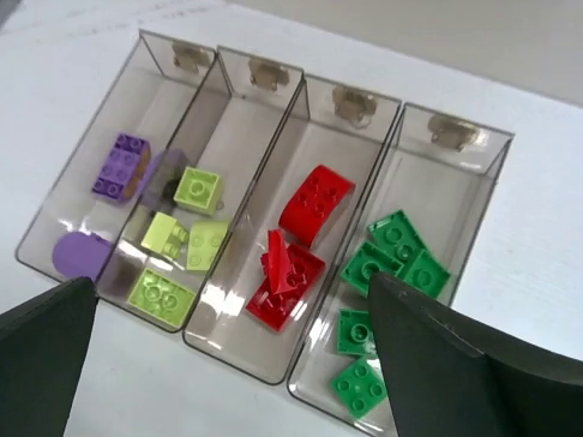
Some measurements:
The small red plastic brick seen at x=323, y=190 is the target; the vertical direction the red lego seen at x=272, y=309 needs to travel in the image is up.
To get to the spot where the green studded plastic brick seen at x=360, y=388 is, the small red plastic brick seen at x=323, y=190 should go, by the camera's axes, 21 millimetres right, 141 millimetres down and 32 millimetres back.
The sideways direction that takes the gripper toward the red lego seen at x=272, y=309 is right.
